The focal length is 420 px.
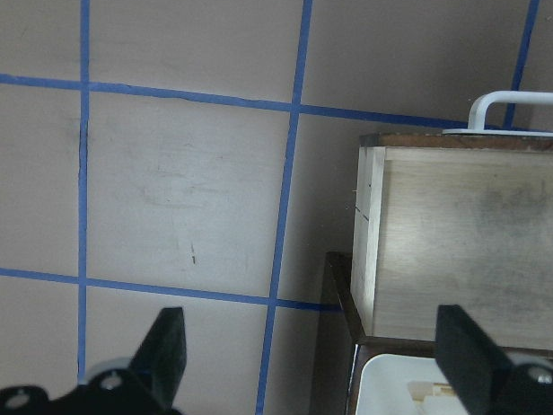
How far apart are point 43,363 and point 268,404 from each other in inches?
11.84

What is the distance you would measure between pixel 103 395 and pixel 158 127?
16.61 inches

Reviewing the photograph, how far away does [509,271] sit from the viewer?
1.213 ft

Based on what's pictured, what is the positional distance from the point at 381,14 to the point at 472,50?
10.7 centimetres

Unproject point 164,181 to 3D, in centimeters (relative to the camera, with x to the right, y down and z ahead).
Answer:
(-13.1, -3.1, 49.5)

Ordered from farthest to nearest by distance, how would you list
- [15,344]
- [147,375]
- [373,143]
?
[15,344] > [373,143] > [147,375]

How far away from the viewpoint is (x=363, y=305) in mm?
336

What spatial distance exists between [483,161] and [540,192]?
0.232 ft

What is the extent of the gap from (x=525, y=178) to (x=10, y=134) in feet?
1.769

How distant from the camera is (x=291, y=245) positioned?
507mm

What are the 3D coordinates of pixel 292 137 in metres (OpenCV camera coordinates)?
(0.018, -0.080, 0.480)

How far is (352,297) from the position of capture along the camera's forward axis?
385 mm

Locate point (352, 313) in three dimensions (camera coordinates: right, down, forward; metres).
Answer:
(0.063, 0.088, 0.350)

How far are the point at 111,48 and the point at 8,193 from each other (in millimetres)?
214

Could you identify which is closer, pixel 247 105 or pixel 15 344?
pixel 247 105

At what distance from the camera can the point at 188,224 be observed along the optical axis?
0.505 meters

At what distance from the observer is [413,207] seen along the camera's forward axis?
34.0 cm

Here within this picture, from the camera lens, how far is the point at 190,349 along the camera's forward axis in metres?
0.540

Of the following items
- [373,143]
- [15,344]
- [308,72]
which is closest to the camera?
[373,143]

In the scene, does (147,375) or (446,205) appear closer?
(147,375)

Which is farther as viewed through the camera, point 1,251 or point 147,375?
point 1,251

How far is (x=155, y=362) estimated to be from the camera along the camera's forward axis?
0.369 ft

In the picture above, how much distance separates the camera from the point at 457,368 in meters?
0.125
